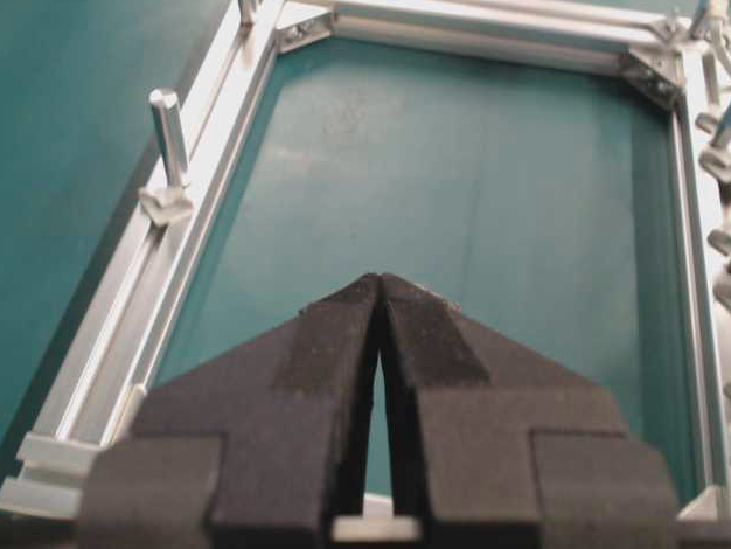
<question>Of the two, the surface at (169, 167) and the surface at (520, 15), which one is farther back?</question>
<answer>the surface at (520, 15)</answer>
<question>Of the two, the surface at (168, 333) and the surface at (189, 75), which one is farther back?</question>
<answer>the surface at (189, 75)</answer>
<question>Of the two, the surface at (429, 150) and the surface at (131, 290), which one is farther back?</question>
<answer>the surface at (429, 150)</answer>
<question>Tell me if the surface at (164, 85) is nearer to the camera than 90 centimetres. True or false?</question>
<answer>true</answer>
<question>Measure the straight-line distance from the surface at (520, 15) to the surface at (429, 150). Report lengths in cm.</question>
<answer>11.0 centimetres</answer>
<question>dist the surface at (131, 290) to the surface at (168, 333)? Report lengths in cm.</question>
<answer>2.6 centimetres</answer>
